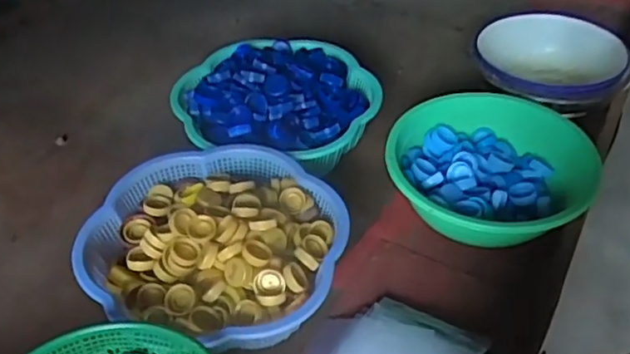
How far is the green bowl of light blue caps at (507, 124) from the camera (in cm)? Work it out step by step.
Opposite edges: (385, 166), (602, 166)
True size ≈ 25.8 cm
Apparent size = 602 - 385 = 217 px
Focal length ≈ 610 px
Distance = focal length * true size / apparent size = 610 * 25.8 / 217 = 72.5 cm
